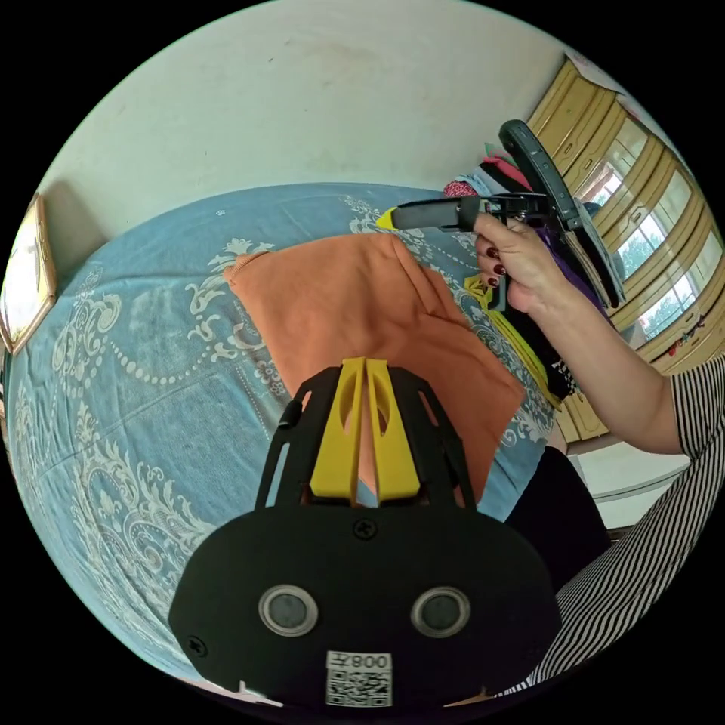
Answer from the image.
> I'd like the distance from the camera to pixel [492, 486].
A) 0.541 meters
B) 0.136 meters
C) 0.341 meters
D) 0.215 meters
C)
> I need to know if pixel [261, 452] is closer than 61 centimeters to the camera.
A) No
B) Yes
B)
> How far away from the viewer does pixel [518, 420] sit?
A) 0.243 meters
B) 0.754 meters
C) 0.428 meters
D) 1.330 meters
C)
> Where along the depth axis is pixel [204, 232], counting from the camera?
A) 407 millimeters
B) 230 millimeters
A)
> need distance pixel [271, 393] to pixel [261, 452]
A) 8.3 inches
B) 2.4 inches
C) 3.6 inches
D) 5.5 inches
C)
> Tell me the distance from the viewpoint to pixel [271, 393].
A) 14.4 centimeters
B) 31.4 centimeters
B)
